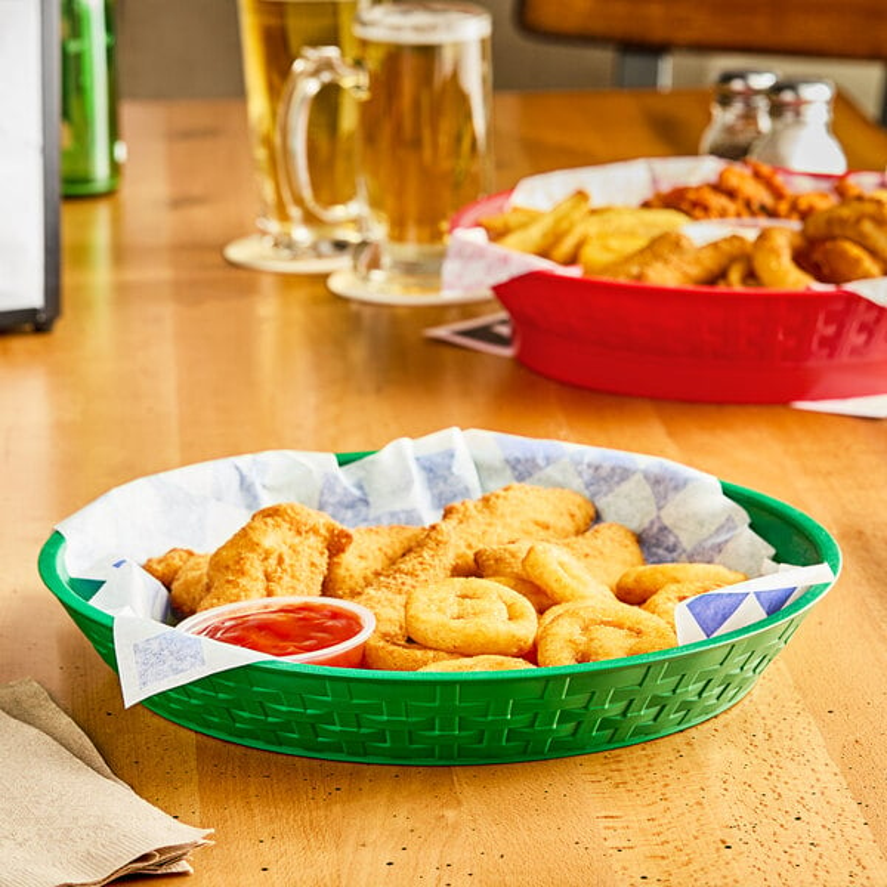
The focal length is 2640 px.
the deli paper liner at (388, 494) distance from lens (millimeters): 999
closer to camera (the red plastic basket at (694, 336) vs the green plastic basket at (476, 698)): green plastic basket
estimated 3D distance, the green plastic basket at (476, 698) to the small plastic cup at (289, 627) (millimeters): 85
